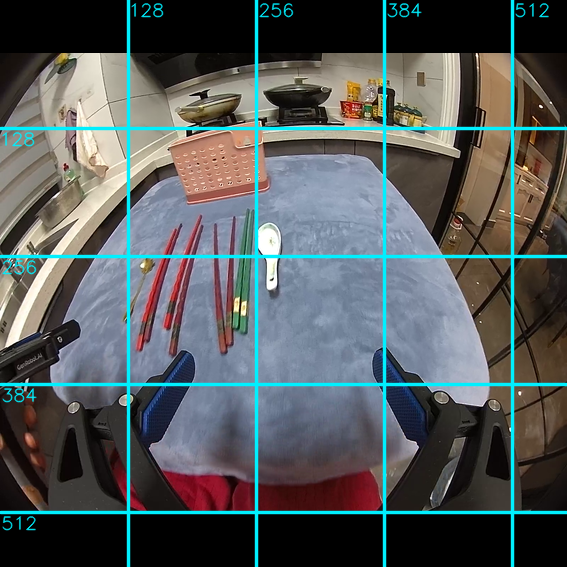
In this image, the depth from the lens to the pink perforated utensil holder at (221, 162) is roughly 0.358 meters.
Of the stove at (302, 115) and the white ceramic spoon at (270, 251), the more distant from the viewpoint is the stove.
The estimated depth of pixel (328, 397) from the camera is 0.180 meters.
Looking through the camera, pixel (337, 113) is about 0.954 meters away.
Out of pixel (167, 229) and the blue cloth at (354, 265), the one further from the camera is pixel (167, 229).
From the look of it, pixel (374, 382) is 0.183 meters from the camera.
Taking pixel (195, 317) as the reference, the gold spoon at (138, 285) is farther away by 0.044 meters.
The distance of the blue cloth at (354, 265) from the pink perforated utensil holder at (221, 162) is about 0.312 meters.
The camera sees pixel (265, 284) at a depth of 0.268 meters.
